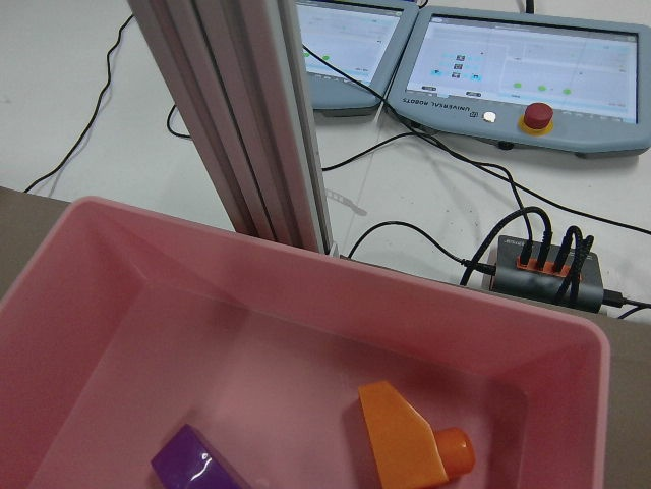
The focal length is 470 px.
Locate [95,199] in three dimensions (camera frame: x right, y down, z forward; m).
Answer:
(-0.149, -0.028, 0.304)

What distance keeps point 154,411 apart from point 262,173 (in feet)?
0.626

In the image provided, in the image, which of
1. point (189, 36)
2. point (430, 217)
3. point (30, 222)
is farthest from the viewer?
point (430, 217)

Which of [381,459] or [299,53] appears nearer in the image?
[299,53]

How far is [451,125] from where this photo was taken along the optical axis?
1.796 ft

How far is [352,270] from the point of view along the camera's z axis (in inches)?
10.30

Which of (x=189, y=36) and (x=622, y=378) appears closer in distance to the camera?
(x=189, y=36)

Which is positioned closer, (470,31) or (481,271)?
(481,271)

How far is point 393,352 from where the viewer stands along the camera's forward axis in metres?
0.334

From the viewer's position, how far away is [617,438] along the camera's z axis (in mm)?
295

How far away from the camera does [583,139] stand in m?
0.511

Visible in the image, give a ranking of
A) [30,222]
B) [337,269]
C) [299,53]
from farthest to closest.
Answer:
[30,222]
[337,269]
[299,53]

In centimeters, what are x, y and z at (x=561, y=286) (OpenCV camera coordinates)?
(19.2, 3.6, 38.4)

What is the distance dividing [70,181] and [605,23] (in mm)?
723

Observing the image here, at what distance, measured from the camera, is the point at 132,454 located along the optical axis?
315mm

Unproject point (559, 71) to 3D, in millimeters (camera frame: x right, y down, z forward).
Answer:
(286, -209, 575)

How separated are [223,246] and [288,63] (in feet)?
0.407

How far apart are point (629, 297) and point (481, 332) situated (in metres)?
0.268

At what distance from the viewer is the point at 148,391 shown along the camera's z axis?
0.336 meters

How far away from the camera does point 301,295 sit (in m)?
0.313

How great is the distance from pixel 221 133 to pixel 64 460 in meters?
0.250

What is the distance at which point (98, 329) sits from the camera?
344 millimetres

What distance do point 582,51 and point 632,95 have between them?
91 mm
